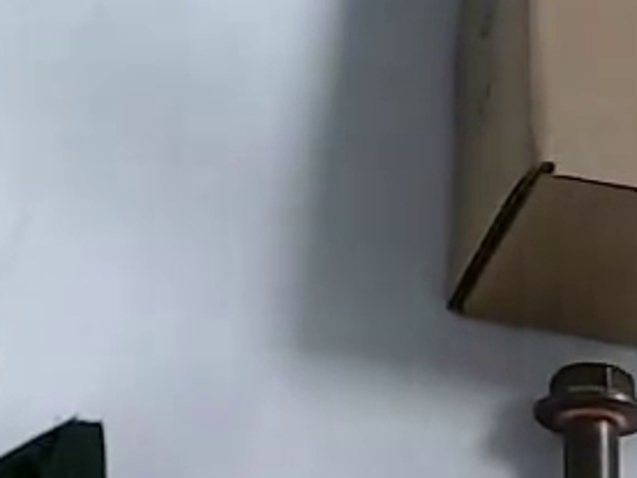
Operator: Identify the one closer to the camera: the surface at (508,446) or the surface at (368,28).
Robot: The surface at (508,446), I think.
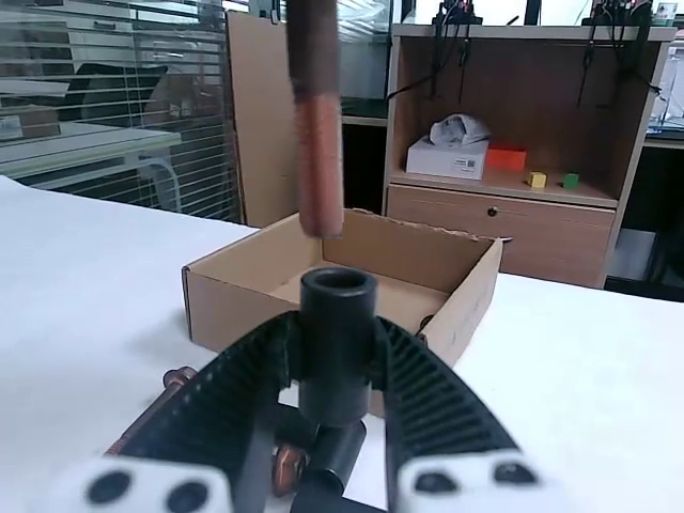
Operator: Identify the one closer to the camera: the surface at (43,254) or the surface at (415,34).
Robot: The surface at (43,254), I think.
